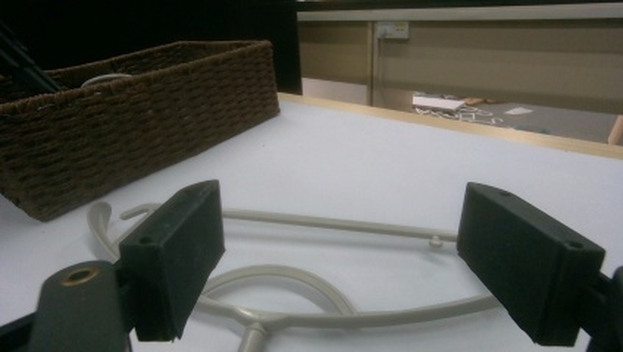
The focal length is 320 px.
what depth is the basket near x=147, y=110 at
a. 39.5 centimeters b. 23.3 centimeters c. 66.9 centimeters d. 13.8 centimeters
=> a. 39.5 centimeters
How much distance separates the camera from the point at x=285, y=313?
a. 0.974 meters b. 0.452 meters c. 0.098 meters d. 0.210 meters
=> d. 0.210 meters
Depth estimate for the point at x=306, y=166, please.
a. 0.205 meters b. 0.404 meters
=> b. 0.404 meters
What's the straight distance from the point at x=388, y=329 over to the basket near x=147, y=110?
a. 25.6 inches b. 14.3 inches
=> b. 14.3 inches
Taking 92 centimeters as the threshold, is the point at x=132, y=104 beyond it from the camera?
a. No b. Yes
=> a. No
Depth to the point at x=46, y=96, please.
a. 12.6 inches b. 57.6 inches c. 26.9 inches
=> a. 12.6 inches
